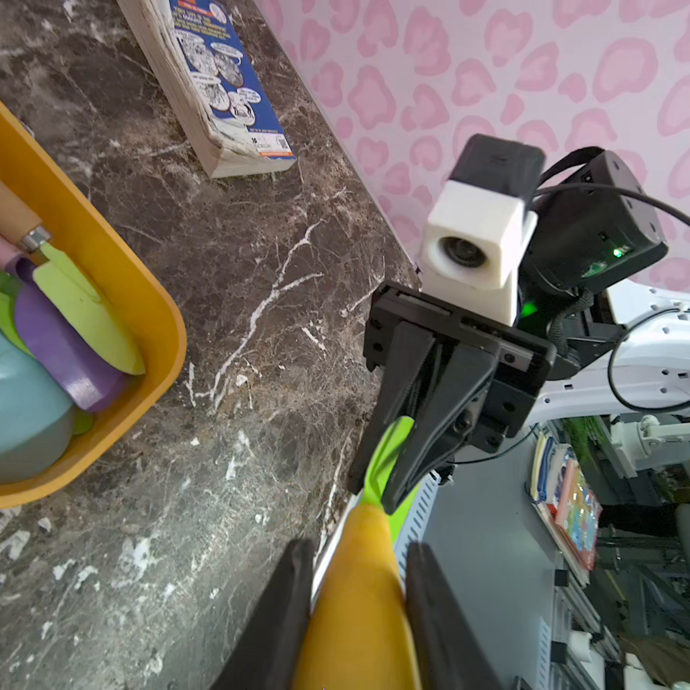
The handle @ [358, 597] — depth? Report lengths in cm. Round it.
7 centimeters
